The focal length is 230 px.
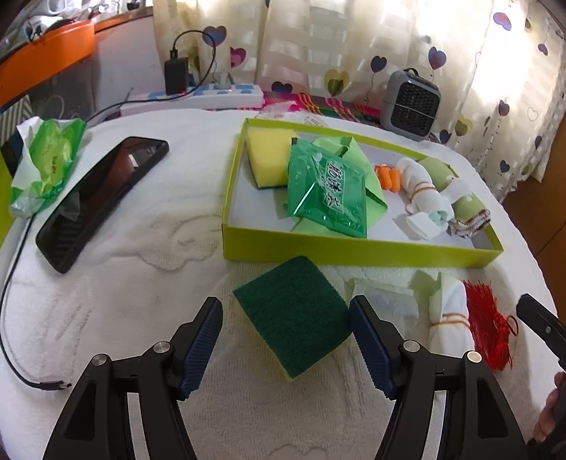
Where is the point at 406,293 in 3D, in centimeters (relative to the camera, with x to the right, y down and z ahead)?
(9.5, 4.8, 15.6)

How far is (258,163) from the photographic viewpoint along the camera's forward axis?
0.578 ft

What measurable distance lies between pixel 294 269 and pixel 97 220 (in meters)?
0.163

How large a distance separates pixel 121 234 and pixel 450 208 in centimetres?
29.5

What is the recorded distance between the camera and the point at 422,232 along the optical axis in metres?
0.176

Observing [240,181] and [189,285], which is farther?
[240,181]

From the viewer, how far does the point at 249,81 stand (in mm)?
417

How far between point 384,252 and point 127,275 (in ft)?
0.593

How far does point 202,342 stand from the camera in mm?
83

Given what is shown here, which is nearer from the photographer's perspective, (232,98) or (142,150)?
(142,150)

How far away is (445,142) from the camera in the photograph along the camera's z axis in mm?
509

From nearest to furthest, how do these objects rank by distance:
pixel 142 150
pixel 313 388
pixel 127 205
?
pixel 313 388, pixel 127 205, pixel 142 150

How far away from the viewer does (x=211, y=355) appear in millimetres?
113

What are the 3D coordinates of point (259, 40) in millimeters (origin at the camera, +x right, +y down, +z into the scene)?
(-47, -373, 341)

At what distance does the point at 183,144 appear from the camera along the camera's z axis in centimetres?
23.3

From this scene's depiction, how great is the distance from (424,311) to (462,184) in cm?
14.8

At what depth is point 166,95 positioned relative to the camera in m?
0.321

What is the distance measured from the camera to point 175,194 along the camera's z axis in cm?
18.4

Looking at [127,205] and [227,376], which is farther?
[127,205]

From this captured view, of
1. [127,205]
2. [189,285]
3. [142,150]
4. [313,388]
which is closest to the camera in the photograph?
[313,388]

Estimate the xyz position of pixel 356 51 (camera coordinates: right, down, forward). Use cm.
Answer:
(15.3, -38.0, 36.4)

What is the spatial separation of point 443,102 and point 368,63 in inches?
9.83
